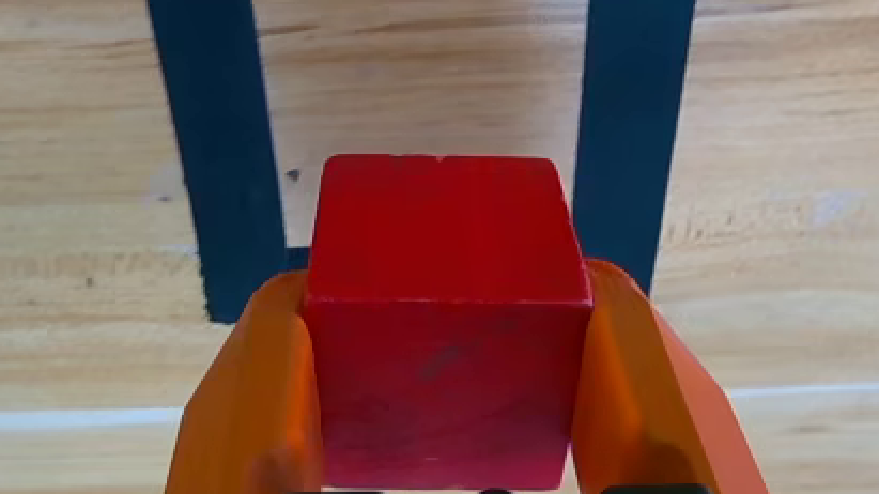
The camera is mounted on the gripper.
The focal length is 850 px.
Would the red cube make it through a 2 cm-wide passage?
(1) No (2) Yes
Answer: 1
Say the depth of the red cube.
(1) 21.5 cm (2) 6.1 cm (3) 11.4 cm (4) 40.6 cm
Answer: 3
